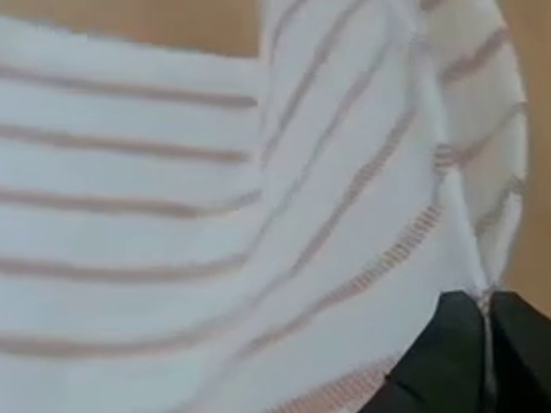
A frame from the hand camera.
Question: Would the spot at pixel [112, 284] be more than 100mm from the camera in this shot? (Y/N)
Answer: Y

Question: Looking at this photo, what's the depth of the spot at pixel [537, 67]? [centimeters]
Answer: 33.9cm

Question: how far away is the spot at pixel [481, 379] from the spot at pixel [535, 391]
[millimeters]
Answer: 9mm

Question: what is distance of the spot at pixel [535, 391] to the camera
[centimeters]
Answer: 6.8cm

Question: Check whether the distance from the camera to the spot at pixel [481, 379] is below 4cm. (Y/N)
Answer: N

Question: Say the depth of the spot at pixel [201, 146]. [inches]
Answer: 12.4in

